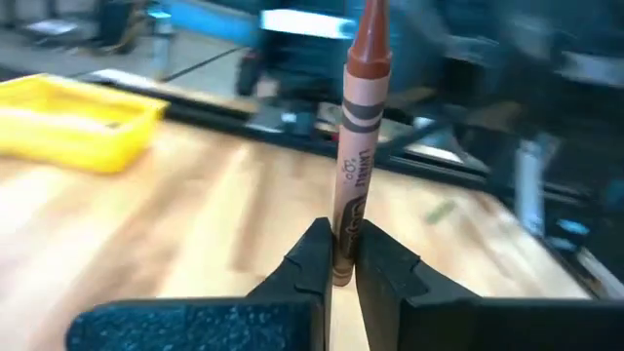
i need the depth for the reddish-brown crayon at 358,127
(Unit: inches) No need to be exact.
3 in
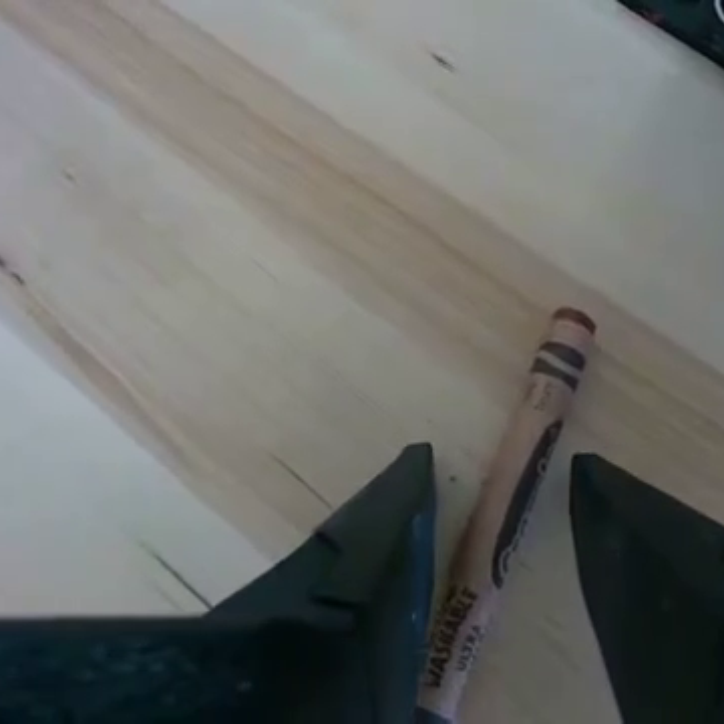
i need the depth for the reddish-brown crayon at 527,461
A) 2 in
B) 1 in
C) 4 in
C
